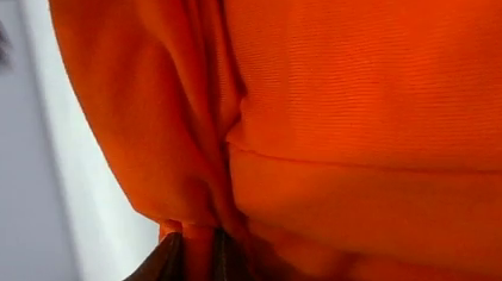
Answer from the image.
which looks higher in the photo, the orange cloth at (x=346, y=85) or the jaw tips In the photo, the orange cloth at (x=346, y=85) appears higher than the jaw tips.
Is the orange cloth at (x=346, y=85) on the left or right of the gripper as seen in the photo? Right, as far as I can tell.
